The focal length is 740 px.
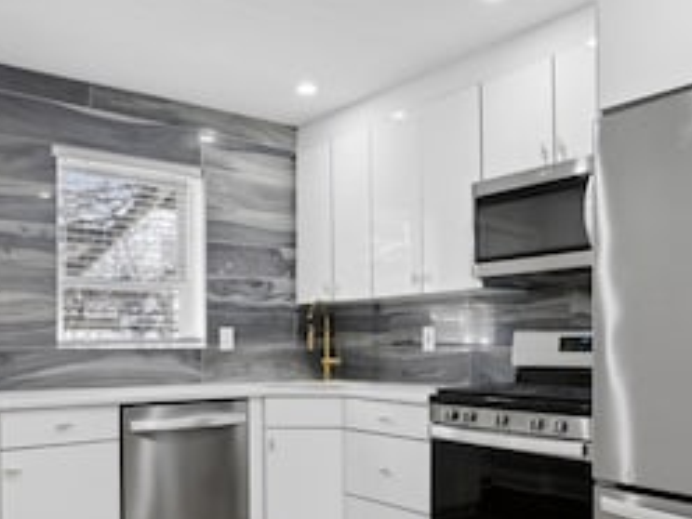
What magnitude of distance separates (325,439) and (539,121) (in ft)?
5.88

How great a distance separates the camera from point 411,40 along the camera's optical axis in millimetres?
3466

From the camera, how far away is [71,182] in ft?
12.8

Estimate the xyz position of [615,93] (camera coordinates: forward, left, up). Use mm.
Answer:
(2309, -831, 495)

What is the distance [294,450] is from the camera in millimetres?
3620

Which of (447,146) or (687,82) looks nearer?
(687,82)

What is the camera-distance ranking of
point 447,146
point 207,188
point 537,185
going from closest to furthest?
1. point 537,185
2. point 447,146
3. point 207,188

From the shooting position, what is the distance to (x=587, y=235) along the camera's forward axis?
277 cm

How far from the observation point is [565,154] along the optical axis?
118 inches

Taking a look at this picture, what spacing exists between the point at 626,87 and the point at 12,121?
2864mm

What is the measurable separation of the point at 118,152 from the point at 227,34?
1013mm

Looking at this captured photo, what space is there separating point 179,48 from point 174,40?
0.09 meters

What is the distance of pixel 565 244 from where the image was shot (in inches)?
112

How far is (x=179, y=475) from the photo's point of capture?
11.0 ft

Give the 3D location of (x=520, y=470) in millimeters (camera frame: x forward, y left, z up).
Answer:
(2587, -638, -772)

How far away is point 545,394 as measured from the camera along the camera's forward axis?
8.66 feet

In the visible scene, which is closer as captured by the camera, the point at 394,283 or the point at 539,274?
the point at 539,274

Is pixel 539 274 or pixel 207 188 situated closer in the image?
pixel 539 274

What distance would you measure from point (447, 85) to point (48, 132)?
1.98 m

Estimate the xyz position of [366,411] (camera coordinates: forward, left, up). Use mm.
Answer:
(3477, -107, -741)

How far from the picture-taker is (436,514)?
9.78 feet

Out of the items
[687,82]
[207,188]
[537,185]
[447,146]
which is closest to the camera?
[687,82]

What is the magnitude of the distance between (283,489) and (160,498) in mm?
614
